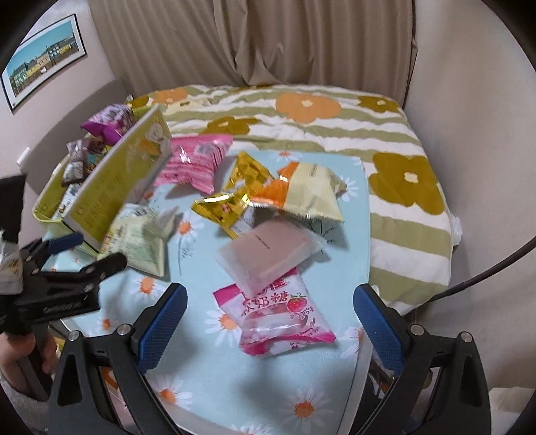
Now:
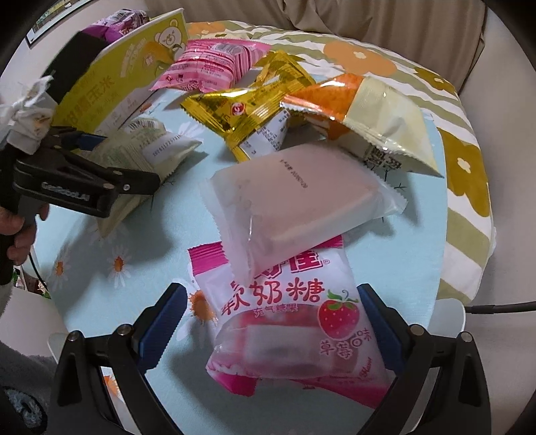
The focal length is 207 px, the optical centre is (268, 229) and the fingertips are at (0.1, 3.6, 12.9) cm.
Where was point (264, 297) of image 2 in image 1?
[261, 304]
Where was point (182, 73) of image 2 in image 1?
[177, 173]
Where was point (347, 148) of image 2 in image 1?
[291, 216]
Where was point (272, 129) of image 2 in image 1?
[247, 217]
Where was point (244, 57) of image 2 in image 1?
[217, 153]
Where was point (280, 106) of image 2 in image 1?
[249, 204]
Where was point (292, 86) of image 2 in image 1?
[253, 186]
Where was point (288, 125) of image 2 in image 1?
[255, 211]
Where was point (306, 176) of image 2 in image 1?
[268, 242]
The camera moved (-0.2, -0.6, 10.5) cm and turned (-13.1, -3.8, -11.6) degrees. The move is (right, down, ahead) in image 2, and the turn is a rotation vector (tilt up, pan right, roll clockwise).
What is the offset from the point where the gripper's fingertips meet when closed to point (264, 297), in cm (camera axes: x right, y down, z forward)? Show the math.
Match in image 1: (261, 304)
Lens distortion: too large to triangulate
Estimated depth: about 9.0 cm
Right of the camera: about -0.1 cm
Down from the camera: about 3.1 cm
Offset = (right, down, depth) - fingertips = (-0.1, 3.1, 9.0) - (0.1, 3.6, 12.9) = (-0.2, -0.5, -3.9) cm
Between the fingers? maybe
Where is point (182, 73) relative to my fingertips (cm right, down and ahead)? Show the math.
Match in image 1: (177, 173)
Lens distortion: too large to triangulate
Estimated depth: about 16.3 cm
Right of the camera: about -9.3 cm
Down from the camera: about -17.1 cm
Offset = (right, down, depth) - fingertips = (-9.3, -17.1, 16.3) - (0.1, 3.6, 12.9) = (-9.4, -20.7, 3.4) cm
Between the fingers? no
